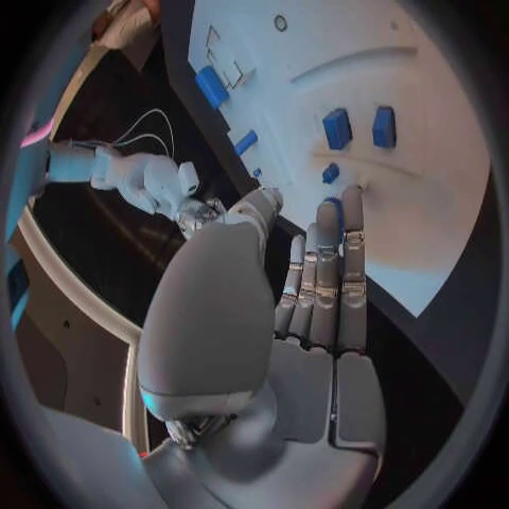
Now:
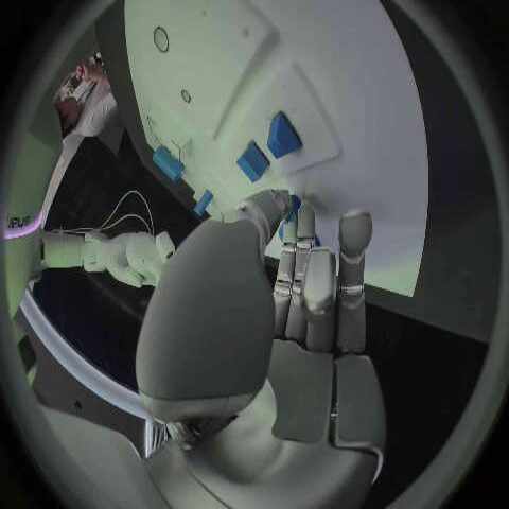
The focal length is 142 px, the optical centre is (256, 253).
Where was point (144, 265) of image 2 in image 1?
[162, 192]
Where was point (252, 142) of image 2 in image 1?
[344, 110]
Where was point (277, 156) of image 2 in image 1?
[375, 143]
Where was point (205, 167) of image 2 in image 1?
[261, 105]
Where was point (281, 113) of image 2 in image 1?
[390, 110]
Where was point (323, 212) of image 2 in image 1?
[377, 209]
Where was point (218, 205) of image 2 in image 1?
[260, 153]
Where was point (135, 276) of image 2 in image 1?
[149, 200]
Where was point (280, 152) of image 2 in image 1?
[381, 143]
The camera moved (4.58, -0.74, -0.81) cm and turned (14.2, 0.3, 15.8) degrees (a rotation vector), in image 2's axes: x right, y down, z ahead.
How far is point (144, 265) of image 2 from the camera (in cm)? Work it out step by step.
Match in image 1: (162, 192)
Lens distortion: too large to triangulate
Estimated depth ≈ 28.4 cm
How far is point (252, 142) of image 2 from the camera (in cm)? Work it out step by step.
Match in image 1: (344, 110)
Lens distortion: too large to triangulate
Estimated depth ≈ 10.5 cm
